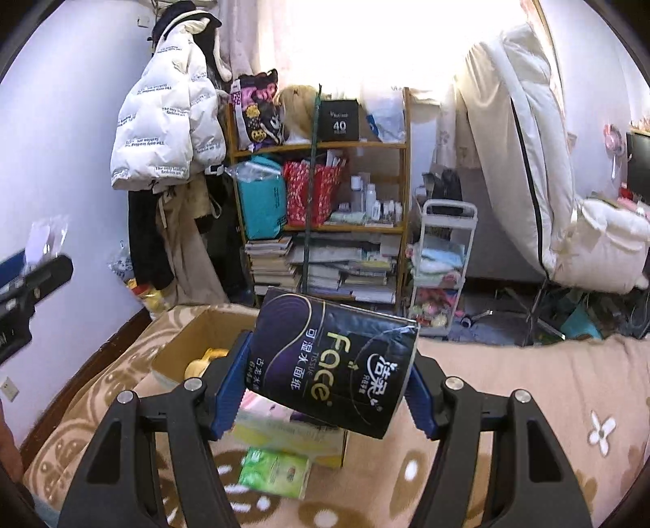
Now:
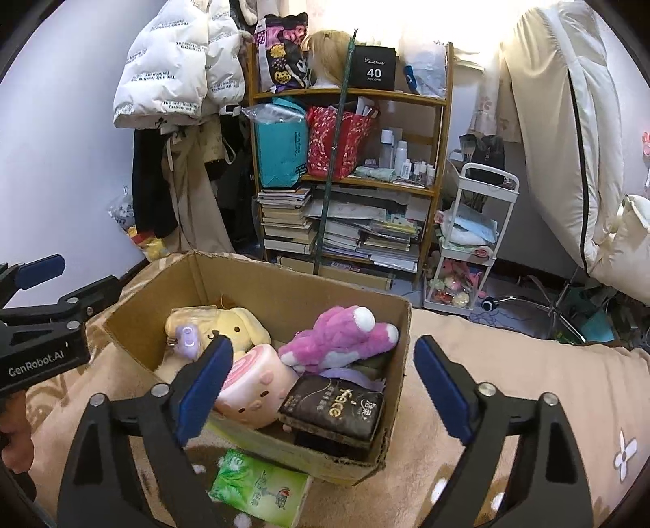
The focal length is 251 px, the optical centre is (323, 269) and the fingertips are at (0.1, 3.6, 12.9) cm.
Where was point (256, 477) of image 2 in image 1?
[271, 462]
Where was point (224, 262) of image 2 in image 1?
[233, 315]
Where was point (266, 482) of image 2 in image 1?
[279, 464]
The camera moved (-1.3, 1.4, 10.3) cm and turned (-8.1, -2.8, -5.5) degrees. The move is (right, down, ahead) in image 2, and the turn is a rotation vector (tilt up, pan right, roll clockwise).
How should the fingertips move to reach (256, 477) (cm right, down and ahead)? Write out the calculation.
Same point in image 1: (271, 462)
Lens distortion: large, but it mostly cancels out here
With the camera's turn undone = (271, 462) rotated by (8.1, 2.8, 5.5) degrees = (273, 405)
Shift in y = 405 - 477 = -72 px
Pixels from centre = 405 - 269 = 136 px
Depth = (focal length * move down - pixels from centre * move ahead) / shift = (251 * 1.4 - 136 * 10.3) / (-72) = (351.4 - 1400.8) / (-72) = -1049.4 / (-72) = 14.6 cm
Right of the camera: about -5.4 cm
Down from the camera: about 16.8 cm
From the fingertips = (right, down, depth) - fingertips = (-5.4, 16.8, 14.6) - (0.1, 3.6, 12.9) = (-5.5, 13.2, 1.7) cm
Is that point where the fingertips would close? no
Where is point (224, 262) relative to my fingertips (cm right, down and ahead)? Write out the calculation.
Same point in image 1: (233, 315)
Lens distortion: too large to triangulate
Estimated depth: about 25.2 cm
Right of the camera: about -10.6 cm
Down from the camera: about -0.8 cm
From the fingertips = (right, down, depth) - fingertips = (-10.6, -0.8, 25.2) - (0.1, 3.6, 12.9) = (-10.7, -4.4, 12.3) cm
Is that point where the fingertips would close? no
